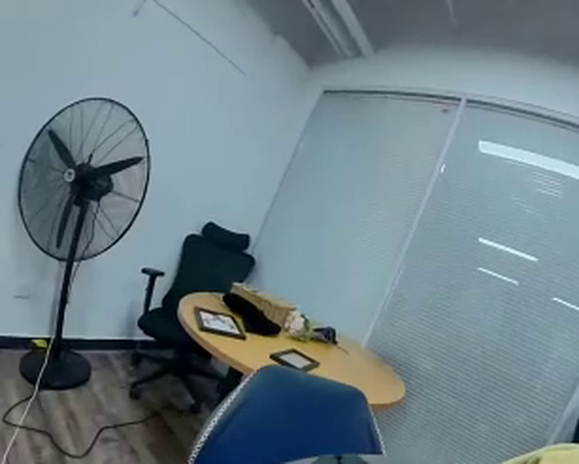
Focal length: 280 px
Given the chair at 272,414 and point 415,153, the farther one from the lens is point 415,153.
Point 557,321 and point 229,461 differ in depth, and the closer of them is point 229,461.
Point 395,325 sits 1.37 metres from the camera.
